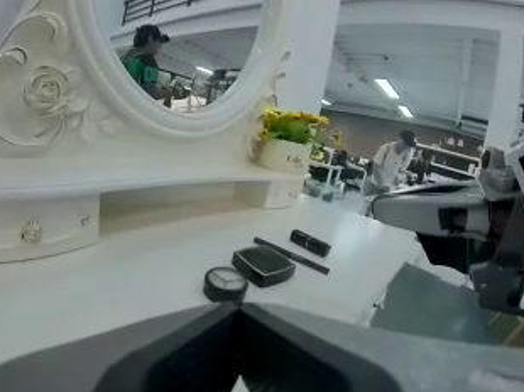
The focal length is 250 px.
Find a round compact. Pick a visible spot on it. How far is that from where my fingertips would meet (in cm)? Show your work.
Where the fingertips would meet: pixel (251, 293), depth ~ 11.0 cm
Round compact: pixel (223, 284), depth ~ 26.0 cm
Forward = object depth - fingertip depth = 26.0 - 11.0 = 15.0 cm
Right of the fingertips ~ -1.9 cm
Down from the fingertips ~ 6.3 cm
Total distance = sqrt(forward**2 + right**2 + down**2) = sqrt(15.0**2 + (-1.9)**2 + 6.3**2) = 16.4 cm
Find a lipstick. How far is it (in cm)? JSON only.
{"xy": [313, 244], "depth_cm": 42.5}
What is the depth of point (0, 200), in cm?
19.6
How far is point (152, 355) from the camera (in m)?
0.06
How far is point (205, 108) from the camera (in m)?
0.56
